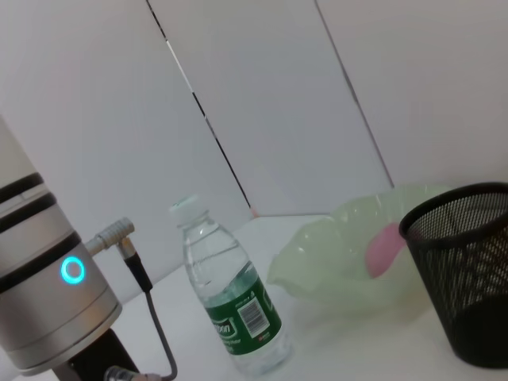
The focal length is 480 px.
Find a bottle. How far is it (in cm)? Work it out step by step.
Position in the image: (226, 283)
Edge pixels: (199, 299), (255, 269)
Span in the image = sqrt((255 - 199)**2 + (299 - 269)**2) = 64 px
Actual span ~ 5.8 cm
Distance = focal length * actual span / span in the image = 480 * 5.8 / 64 = 43.5 cm
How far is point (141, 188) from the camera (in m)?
0.889
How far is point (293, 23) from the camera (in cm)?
64.5
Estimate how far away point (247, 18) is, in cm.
71.2
